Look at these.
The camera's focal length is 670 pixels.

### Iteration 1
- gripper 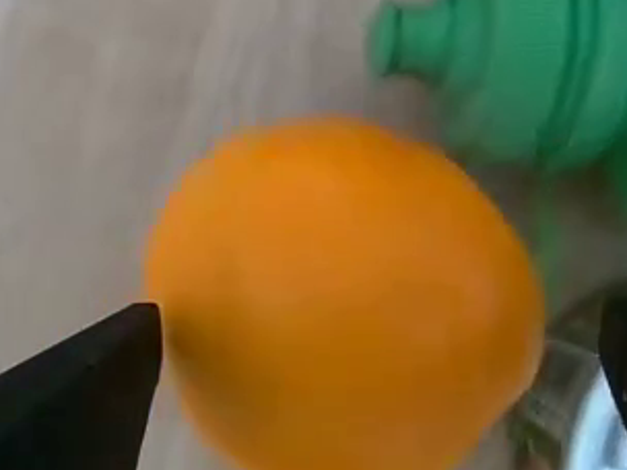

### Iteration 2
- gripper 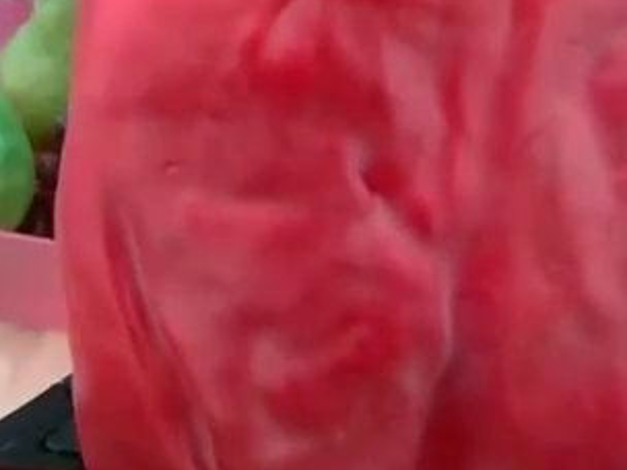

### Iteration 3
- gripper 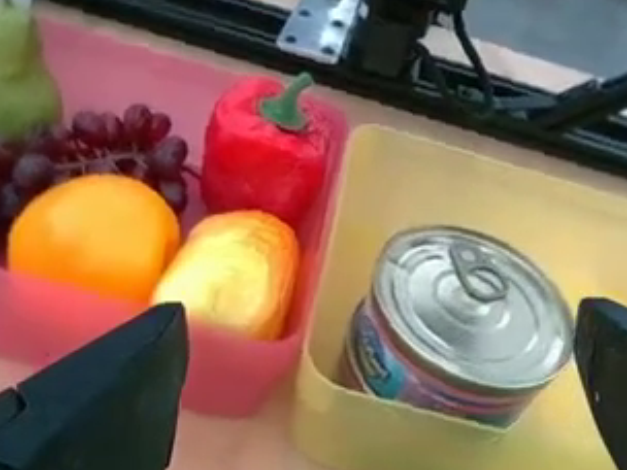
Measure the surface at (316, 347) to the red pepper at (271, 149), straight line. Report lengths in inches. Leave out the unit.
4.0
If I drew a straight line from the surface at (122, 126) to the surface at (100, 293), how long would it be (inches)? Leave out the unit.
5.7
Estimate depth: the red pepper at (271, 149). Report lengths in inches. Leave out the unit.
13.3
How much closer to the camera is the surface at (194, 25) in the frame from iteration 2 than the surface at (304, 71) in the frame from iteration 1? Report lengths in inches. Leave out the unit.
4.5
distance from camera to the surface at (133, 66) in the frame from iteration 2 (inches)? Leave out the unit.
2.2
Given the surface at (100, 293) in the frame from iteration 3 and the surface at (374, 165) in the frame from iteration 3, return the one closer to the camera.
surface at (100, 293) in the frame from iteration 3
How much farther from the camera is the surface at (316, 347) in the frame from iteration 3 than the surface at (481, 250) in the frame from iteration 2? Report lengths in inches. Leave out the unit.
11.3
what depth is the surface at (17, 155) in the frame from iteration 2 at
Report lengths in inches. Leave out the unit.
11.1
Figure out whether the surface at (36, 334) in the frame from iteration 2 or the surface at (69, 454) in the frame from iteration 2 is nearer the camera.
surface at (69, 454) in the frame from iteration 2
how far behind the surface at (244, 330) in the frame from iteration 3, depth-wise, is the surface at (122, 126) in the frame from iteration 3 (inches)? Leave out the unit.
4.0
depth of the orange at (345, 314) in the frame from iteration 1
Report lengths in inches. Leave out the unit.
4.2
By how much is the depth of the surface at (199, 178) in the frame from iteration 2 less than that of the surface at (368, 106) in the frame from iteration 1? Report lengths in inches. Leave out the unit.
4.6
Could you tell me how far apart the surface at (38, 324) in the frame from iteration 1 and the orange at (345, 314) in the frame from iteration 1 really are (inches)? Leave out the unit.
3.7
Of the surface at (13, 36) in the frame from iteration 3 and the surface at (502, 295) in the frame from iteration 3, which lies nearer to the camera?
surface at (502, 295) in the frame from iteration 3
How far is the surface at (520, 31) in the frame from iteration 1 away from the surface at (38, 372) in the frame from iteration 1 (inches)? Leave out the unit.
3.8
